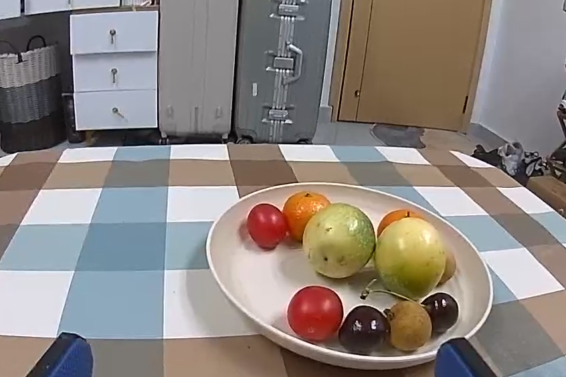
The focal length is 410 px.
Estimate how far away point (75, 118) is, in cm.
156.0
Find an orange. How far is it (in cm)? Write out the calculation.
Position in the image: (298, 211)
Opposite edges: (288, 227), (315, 192)
Apparent span = √((315 − 288)² + (227 − 192)²) = 44 px
Actual span ≈ 3.5 cm
Distance = focal length × actual span / apparent span = 410 × 3.5 / 44 = 32.6 cm
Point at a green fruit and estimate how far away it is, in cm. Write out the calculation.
Position in the image: (338, 235)
Opposite edges: (307, 258), (371, 223)
Apparent span = √((371 − 307)² + (258 − 223)²) = 73 px
Actual span ≈ 5.0 cm
Distance = focal length × actual span / apparent span = 410 × 5.0 / 73 = 28.1 cm
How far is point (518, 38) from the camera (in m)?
1.867
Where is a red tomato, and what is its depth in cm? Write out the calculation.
Position in the image: (316, 311)
Opposite edges: (289, 304), (341, 322)
Apparent span = √((341 − 289)² + (322 − 304)²) = 55 px
Actual span ≈ 3.2 cm
Distance = focal length × actual span / apparent span = 410 × 3.2 / 55 = 23.9 cm
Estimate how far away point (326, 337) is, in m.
0.230
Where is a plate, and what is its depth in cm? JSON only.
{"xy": [260, 280], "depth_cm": 28.4}
